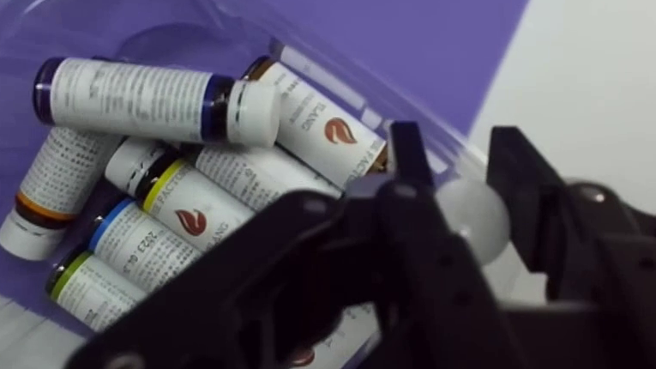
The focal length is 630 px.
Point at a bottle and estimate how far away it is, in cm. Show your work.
Position in the image: (117, 98)
Endpoints: (34, 88), (278, 116)
Apparent size = sqrt((278 - 34)**2 + (116 - 88)**2) = 246 px
True size ~ 8.3 cm
Distance = focal length * true size / apparent size = 630 * 8.3 / 246 = 21.3 cm
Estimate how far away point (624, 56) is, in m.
0.245
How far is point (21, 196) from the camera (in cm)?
23.3
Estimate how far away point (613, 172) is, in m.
0.247
